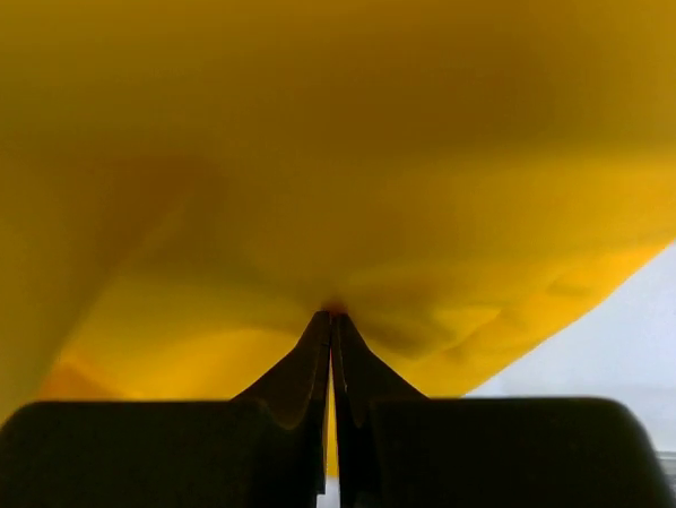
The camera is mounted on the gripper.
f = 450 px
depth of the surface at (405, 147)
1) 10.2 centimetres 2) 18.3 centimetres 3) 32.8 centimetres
1
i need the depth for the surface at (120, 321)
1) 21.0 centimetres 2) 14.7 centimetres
2
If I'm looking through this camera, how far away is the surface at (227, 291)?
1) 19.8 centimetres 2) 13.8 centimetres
2
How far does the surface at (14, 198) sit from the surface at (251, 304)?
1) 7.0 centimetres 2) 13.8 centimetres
1
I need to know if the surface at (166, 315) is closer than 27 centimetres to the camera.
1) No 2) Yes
2
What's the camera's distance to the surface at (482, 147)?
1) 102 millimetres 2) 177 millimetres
1
